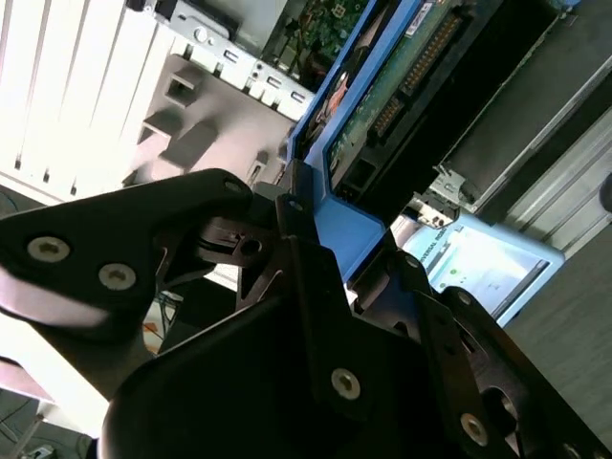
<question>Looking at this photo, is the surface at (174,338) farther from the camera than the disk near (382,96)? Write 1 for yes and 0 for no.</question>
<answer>1</answer>
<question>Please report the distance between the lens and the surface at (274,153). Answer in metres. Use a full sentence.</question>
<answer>By my estimate, the surface at (274,153) is 0.50 m from the camera.</answer>
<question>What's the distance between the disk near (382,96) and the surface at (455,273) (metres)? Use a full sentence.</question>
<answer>The distance of the disk near (382,96) from the surface at (455,273) is about 0.48 m.</answer>
